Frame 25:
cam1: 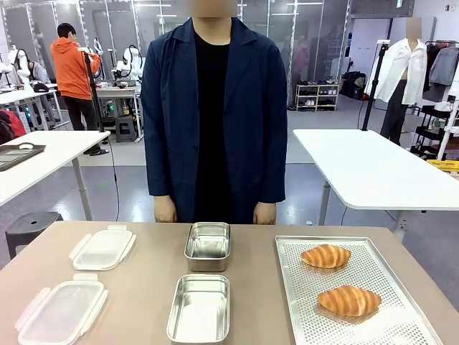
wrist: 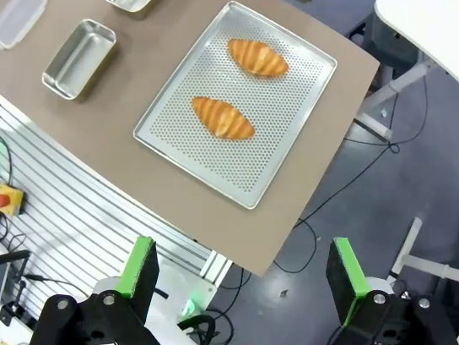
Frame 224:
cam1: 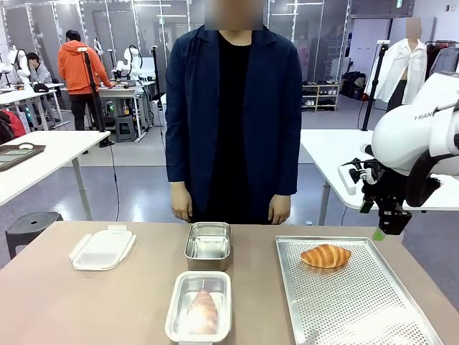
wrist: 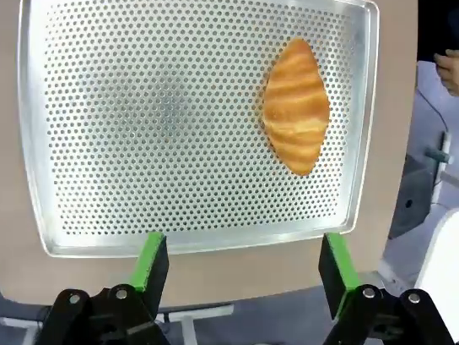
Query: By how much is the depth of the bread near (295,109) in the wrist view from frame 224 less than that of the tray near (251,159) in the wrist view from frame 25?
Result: 36.1 cm
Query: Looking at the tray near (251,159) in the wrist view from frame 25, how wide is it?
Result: 31.1 cm
